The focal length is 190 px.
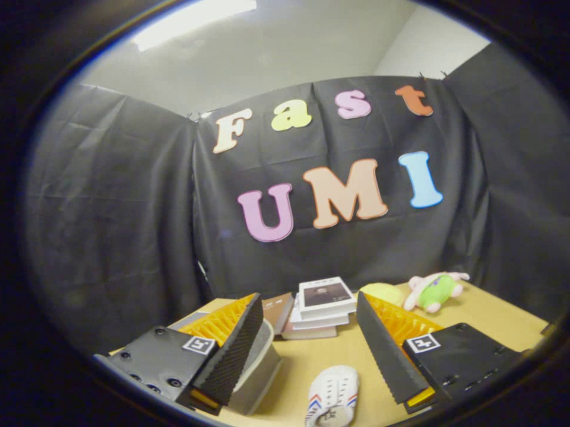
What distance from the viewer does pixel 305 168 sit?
0.961m

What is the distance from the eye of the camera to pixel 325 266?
929 mm

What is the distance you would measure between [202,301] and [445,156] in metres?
1.666

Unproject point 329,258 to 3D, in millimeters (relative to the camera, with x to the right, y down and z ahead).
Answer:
(215, 259, 922)

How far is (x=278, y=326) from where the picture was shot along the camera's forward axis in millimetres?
471

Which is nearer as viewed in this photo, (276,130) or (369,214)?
(369,214)

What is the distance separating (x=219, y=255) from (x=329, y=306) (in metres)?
0.825

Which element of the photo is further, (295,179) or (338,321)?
(295,179)

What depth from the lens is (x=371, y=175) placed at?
0.851 meters

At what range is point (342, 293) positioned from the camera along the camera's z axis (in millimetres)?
536

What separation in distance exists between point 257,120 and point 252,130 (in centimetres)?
8.8

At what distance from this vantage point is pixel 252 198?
3.485ft

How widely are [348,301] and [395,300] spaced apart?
14.5cm

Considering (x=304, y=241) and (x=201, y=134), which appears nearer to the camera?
(x=304, y=241)

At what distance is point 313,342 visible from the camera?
0.429 meters

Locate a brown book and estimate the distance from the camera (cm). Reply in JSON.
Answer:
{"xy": [278, 311], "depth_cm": 55.3}

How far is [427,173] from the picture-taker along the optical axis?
752 millimetres

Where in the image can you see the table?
(500, 323)

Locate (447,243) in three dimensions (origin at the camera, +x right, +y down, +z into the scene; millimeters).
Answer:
(791, 165, 703)
